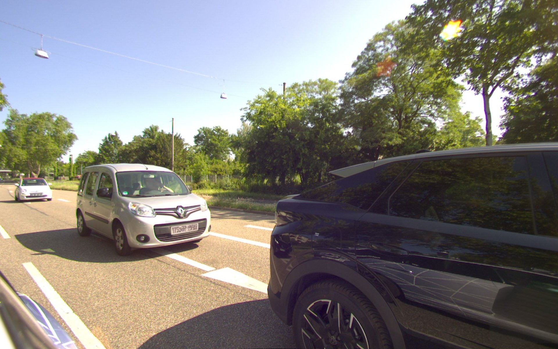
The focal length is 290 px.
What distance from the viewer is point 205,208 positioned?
6.29 metres

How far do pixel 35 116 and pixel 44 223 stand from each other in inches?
3405

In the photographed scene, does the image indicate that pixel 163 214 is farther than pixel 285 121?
No

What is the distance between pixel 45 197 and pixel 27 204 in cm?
150

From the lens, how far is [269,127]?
21.2 metres

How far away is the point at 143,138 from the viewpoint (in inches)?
2303

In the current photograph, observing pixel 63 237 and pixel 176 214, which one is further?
pixel 63 237

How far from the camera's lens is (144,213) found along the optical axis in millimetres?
5430

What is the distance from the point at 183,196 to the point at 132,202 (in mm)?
1176

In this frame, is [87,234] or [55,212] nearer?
[87,234]

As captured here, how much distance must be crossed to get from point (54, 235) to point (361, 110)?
1613cm

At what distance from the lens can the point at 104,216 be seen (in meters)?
5.77

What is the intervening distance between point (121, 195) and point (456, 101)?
75.3 feet

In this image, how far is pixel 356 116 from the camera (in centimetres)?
1834

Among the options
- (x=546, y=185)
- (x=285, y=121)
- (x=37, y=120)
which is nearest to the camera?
(x=546, y=185)

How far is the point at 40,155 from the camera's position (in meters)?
73.6

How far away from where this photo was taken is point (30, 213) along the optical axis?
12.4 metres

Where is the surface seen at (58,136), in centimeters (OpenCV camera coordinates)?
(-5691, -950, 7637)

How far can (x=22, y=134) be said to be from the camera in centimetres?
7067

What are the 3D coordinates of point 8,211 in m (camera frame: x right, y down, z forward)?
(-12.29, 1.69, 13.38)

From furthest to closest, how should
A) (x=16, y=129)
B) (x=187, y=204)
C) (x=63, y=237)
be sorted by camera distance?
(x=16, y=129) > (x=63, y=237) > (x=187, y=204)

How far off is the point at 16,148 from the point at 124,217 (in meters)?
87.0

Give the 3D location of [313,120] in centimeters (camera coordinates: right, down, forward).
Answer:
(270, -360, 2041)
